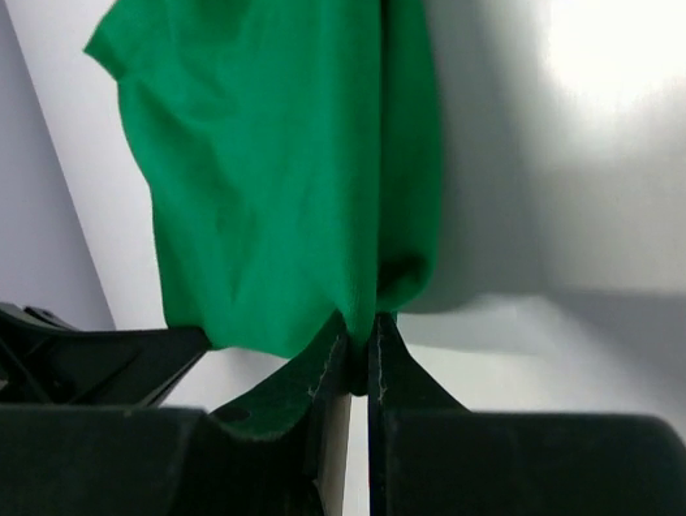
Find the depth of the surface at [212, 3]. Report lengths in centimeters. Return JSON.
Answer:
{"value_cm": 20.4}
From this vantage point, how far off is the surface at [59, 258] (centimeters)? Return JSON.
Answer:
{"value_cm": 73.1}
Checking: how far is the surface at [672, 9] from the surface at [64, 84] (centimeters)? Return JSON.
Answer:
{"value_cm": 59.6}
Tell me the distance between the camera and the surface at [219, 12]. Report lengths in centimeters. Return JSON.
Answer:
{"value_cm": 20.5}
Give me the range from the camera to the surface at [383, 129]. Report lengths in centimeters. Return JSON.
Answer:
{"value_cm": 14.8}
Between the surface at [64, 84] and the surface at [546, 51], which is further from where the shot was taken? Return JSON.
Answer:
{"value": "surface at [64, 84]"}
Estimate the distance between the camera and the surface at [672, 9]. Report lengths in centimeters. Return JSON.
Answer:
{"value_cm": 9.3}
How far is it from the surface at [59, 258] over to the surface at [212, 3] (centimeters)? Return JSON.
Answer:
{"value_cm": 63.4}
